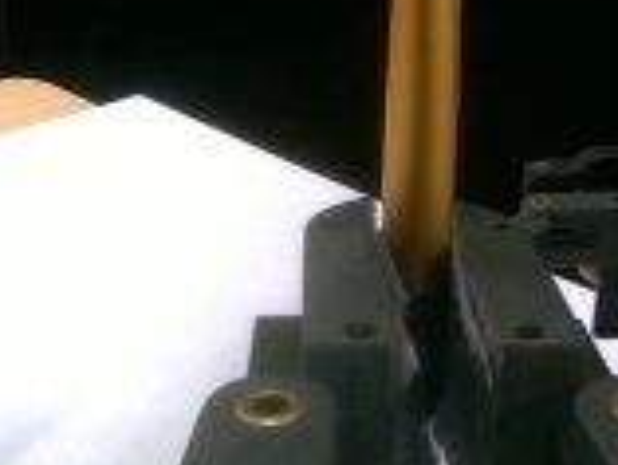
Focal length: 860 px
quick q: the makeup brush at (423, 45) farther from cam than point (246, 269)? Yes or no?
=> No.
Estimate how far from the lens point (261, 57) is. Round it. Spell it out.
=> One hundred twenty-six centimetres.
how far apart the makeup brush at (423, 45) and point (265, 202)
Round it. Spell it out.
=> Forty-two centimetres.
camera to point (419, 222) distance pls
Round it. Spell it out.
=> Ten centimetres.
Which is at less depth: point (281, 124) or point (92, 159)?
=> Point (92, 159).
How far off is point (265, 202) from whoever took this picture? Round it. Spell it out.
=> Fifty-one centimetres.
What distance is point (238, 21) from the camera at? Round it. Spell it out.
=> One hundred twenty-five centimetres.
